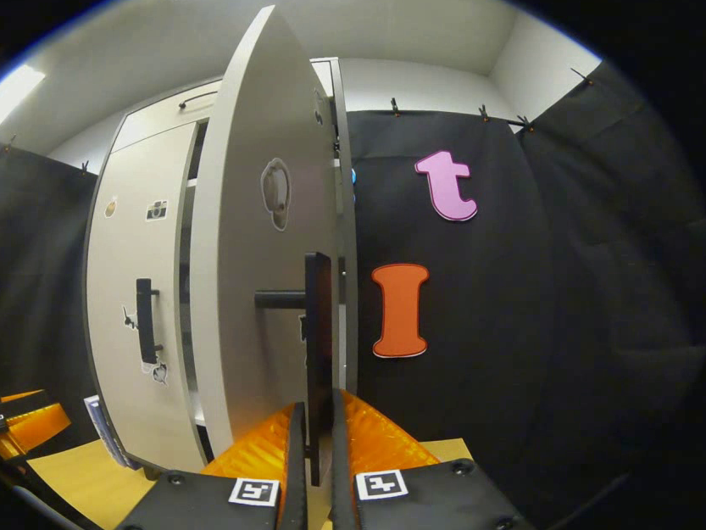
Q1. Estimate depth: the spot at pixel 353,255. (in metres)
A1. Approx. 0.343 m.

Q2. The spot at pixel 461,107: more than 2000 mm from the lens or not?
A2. No.

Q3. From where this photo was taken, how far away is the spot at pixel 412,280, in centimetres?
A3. Approx. 81.1 cm.

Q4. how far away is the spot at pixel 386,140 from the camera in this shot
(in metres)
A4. Approx. 0.886 m.

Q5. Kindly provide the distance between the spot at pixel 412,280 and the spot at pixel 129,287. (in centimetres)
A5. Approx. 72.8 cm.

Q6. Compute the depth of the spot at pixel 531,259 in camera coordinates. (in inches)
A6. Approx. 30.2 in.

